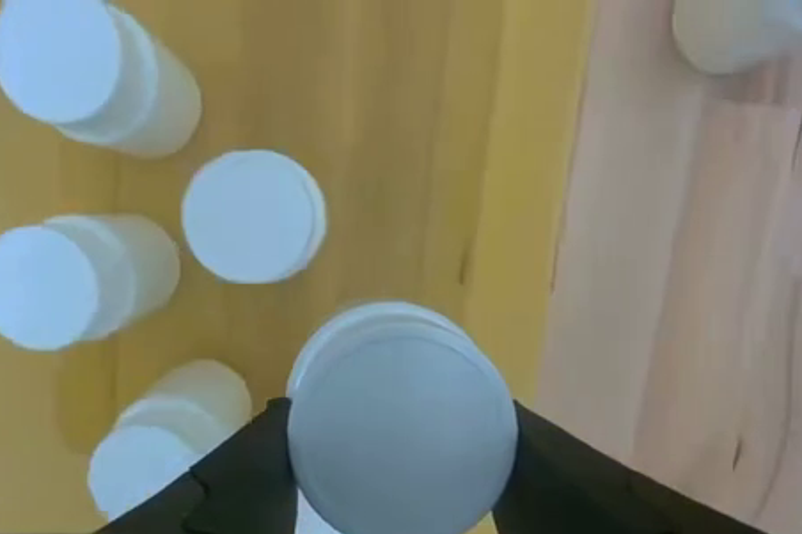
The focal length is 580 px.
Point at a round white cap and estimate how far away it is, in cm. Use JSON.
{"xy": [254, 219], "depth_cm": 15.5}
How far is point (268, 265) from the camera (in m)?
0.158
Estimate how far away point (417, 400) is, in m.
0.089
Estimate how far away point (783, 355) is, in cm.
23.2
